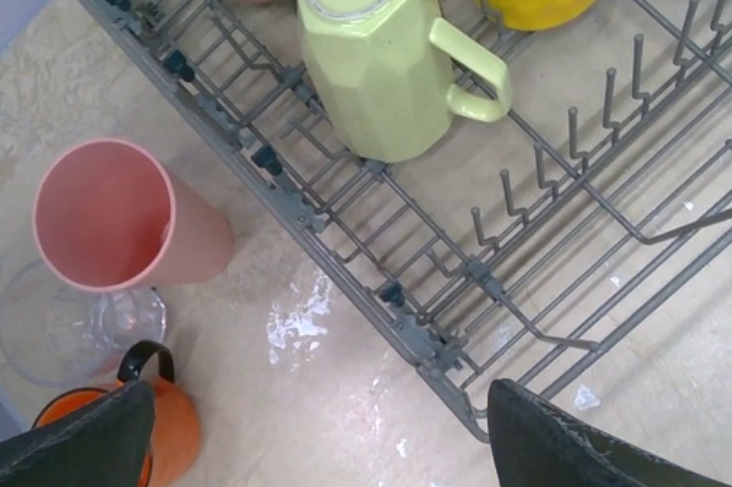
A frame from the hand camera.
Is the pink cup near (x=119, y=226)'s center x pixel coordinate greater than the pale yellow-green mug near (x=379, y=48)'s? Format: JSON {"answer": "no"}
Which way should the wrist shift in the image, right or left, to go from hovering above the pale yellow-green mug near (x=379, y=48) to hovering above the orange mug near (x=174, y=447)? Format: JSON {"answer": "left"}
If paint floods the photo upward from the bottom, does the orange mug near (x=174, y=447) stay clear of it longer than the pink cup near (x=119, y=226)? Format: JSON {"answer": "no"}
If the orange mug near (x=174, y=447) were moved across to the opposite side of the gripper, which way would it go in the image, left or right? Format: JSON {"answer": "right"}
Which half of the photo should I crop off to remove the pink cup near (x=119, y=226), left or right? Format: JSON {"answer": "left"}
